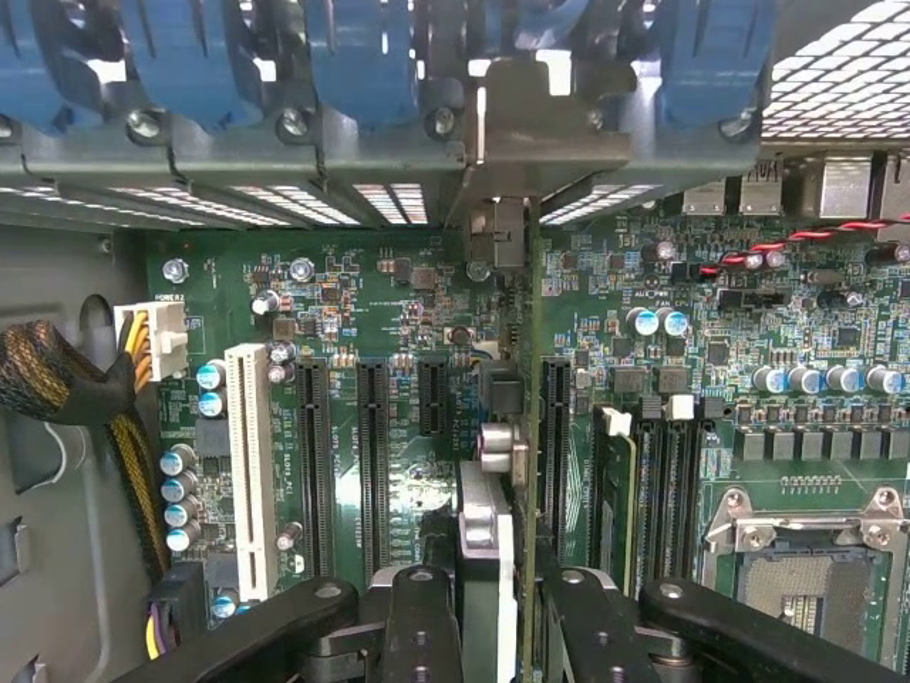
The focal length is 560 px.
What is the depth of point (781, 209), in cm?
17.2
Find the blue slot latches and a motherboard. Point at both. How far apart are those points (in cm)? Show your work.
Blue slot latches: pixel (357, 64), depth: about 6.4 cm
Motherboard: pixel (386, 305), depth: about 19.0 cm
Gap in the image plane: about 2.2 cm
Depth gap = 19.0 - 6.4 = 12.6 cm
Total distance = sqrt(gap in the image plane^2 + depth gap^2) = sqrt(2.2^2 + 12.6^2) = 12.8 cm
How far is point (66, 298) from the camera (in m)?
0.16
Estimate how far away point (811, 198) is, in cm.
16.5
